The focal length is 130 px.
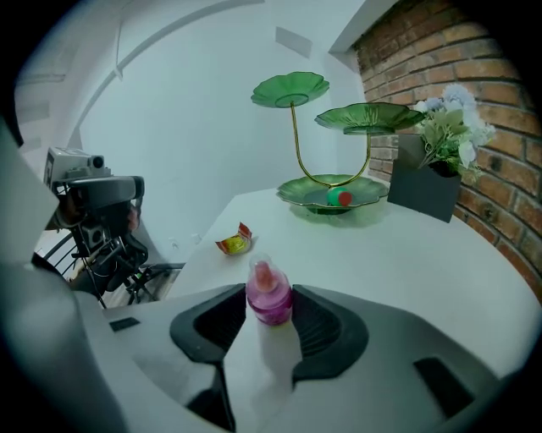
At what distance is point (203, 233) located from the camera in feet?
3.220

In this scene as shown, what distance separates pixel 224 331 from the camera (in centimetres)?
6.8

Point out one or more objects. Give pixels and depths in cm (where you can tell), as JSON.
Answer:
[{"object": "green lotus-leaf tiered tray", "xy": [296, 194], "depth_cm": 33.2}, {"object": "yellow-red candy wrapper", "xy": [235, 244], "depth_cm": 19.1}, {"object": "stand", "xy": [293, 139]}, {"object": "small pink bottle", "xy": [269, 294], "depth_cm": 8.6}]

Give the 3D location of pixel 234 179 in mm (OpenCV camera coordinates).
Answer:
(-240, -257, 775)

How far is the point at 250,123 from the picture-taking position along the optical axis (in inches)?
24.38

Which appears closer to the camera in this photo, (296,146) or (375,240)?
(375,240)

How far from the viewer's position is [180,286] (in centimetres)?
15.4

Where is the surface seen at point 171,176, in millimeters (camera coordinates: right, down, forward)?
(-717, -313, 752)

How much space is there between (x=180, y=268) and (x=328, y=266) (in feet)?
5.180

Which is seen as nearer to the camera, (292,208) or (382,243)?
(382,243)

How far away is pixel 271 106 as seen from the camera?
0.253 metres

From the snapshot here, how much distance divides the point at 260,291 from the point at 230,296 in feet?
0.071

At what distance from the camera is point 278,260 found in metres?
0.172

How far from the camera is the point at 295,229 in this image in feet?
0.759

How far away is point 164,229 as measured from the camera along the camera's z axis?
0.967 meters

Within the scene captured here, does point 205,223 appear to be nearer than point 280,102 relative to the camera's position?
No

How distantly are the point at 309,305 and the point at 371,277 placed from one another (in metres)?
0.096

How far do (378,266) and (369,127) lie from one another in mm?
205
